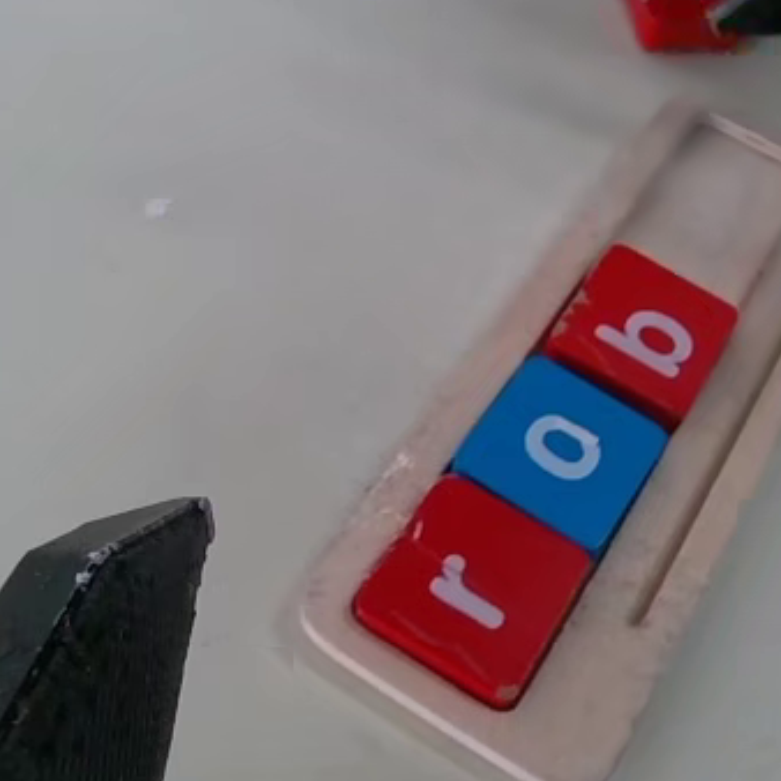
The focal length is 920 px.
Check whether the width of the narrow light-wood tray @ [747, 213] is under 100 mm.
Yes.

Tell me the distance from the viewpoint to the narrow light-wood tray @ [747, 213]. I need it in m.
0.209

